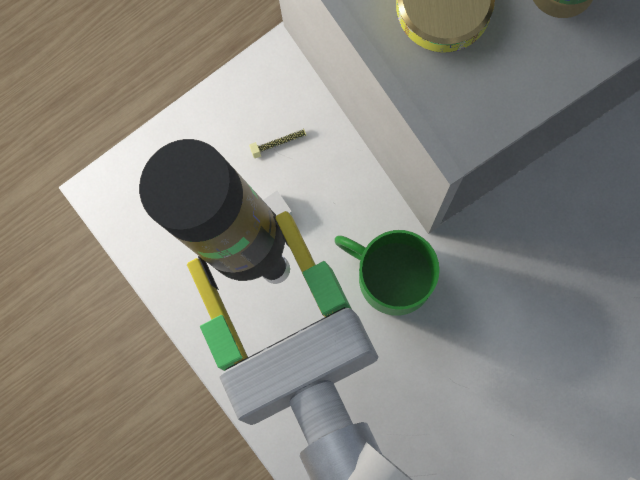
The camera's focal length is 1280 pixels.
How far apart, point to point, are the mug near [394, 270] and the surface at [287, 328], in cm? Write numbers in words.

Fourteen centimetres.

Between the bolt near [274, 143] and the bottle near [213, 211], which is at greater depth?

The bolt.

What is the distance between the camera and the mug near [394, 270], in cm? Write numbers in words.

One hundred forty-four centimetres.

which one closer to camera, the surface at [358, 87] or the surface at [87, 89]?

The surface at [358, 87].

what is distance of the surface at [116, 446] to the camera
Measure in cm. Write numbers in words.

Two hundred thirteen centimetres.

Find which of the surface at [287, 328] and the surface at [547, 51] lies farther from the camera.

The surface at [287, 328].

